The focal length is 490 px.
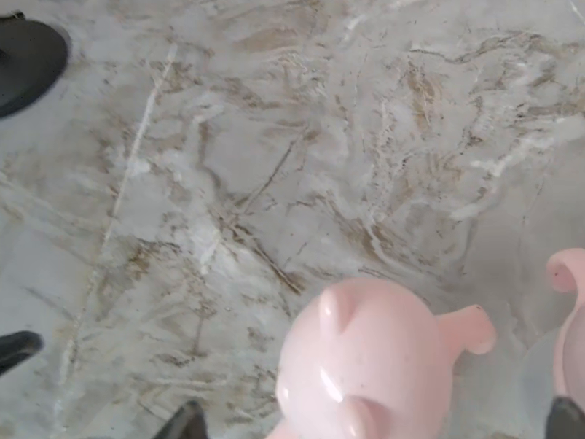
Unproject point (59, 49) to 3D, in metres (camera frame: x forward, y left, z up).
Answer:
(0.541, 0.236, 0.168)

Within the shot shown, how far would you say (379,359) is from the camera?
18.9 centimetres

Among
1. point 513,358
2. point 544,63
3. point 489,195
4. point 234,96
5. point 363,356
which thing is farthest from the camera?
point 234,96

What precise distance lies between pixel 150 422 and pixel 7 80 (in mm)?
350

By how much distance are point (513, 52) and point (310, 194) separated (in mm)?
222

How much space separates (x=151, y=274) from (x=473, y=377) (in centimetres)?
25.3

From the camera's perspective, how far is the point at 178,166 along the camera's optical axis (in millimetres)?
451

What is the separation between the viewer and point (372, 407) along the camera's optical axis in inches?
7.37

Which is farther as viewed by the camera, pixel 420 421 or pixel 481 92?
pixel 481 92

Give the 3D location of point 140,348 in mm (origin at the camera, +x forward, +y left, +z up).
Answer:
(398, 105, -84)

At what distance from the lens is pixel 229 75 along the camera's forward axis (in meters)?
0.478

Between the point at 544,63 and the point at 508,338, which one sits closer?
the point at 508,338

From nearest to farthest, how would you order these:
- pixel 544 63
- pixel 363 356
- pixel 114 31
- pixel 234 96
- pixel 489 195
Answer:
pixel 363 356, pixel 489 195, pixel 544 63, pixel 234 96, pixel 114 31

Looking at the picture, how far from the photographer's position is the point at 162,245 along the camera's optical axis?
1.395 feet

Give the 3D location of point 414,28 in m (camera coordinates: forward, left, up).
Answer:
(0.445, -0.119, 0.173)

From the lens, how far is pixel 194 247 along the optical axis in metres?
0.417

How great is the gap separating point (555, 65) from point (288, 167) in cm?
25.2

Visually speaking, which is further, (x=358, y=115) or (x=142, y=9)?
(x=142, y=9)

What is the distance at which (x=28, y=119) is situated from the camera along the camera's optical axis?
1.712ft

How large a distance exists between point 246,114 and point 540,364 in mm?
307

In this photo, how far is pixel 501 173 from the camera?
0.368 metres

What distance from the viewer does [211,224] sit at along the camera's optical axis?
1.381 feet

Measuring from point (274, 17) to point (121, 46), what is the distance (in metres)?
0.163
